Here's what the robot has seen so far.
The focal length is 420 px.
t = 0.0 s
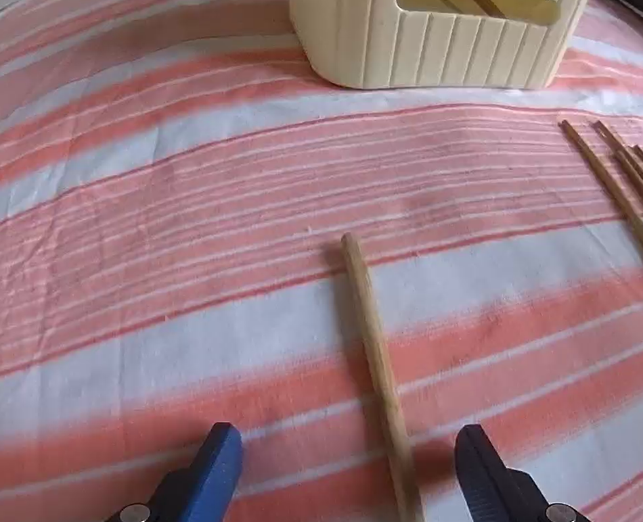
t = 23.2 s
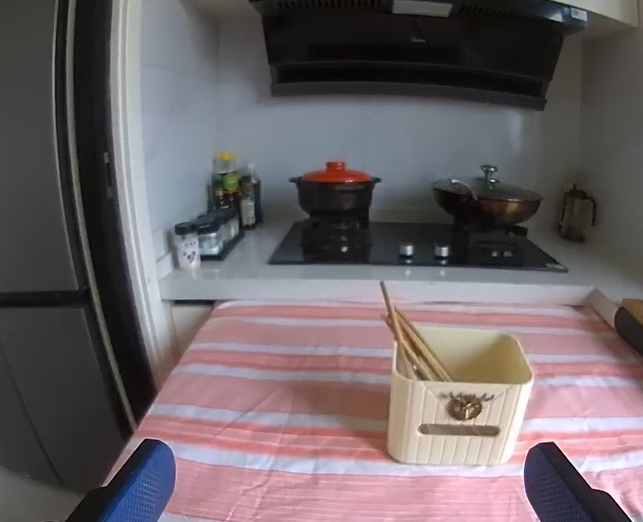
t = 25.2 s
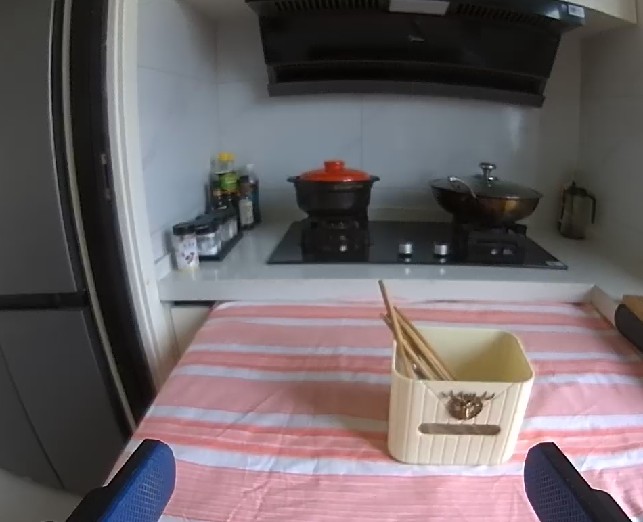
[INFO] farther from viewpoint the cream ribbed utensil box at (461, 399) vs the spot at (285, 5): the spot at (285, 5)
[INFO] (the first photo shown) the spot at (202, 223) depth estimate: 0.158 m
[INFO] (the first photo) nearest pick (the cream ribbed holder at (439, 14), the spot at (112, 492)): the spot at (112, 492)
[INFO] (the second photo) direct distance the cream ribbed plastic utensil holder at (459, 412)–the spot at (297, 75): 1.116 m
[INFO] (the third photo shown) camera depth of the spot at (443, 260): 0.984 m
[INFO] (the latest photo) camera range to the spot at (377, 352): 0.695 m
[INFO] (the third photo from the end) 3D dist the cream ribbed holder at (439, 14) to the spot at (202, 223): 0.150 m
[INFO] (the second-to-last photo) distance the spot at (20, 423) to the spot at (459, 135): 1.787 m
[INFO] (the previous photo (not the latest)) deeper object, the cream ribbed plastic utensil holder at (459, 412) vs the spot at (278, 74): the spot at (278, 74)
